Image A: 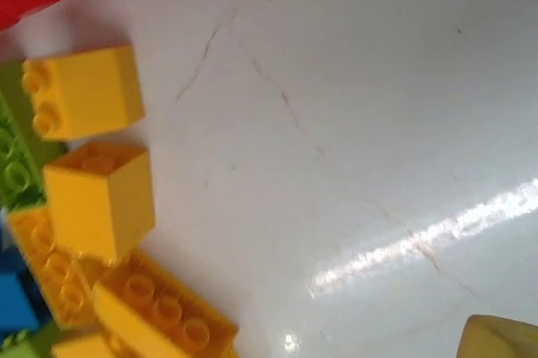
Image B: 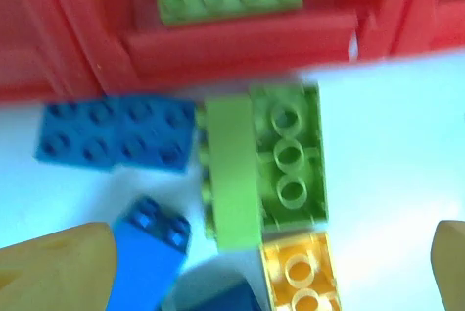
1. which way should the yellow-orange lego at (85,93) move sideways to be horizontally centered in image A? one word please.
Right.
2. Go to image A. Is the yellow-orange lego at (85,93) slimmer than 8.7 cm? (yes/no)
Yes.
